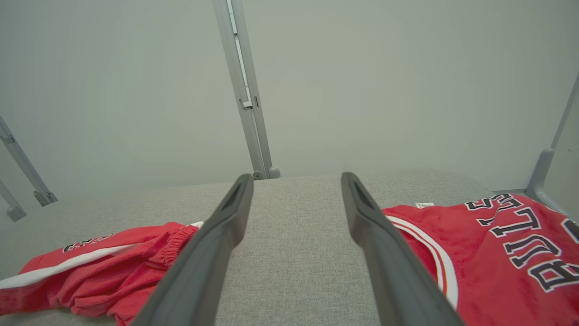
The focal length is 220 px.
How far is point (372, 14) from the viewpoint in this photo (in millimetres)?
590

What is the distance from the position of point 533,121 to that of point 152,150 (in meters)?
1.29

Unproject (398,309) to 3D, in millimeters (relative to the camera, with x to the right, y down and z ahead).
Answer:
(27, 36, 54)

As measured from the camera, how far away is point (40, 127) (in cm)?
81.4

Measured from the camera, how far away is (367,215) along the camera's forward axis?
0.08 meters

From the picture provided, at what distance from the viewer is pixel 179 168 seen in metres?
0.85

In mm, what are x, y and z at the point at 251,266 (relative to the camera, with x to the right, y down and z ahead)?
(-48, 135, 290)

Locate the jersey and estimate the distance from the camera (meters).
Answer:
[497,254], 0.220 meters

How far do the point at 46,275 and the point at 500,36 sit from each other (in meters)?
1.05

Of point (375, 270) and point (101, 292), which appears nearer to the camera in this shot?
point (375, 270)

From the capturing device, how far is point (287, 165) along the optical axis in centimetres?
82.2

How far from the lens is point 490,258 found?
21.8 cm

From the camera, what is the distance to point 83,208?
499 mm

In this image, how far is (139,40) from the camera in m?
0.66

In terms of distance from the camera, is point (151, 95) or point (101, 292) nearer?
point (101, 292)

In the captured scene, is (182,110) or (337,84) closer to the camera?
(337,84)

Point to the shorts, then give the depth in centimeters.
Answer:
(99, 267), 24.5 centimeters

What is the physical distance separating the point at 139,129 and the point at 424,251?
90.1cm

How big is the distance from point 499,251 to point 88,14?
1062 millimetres
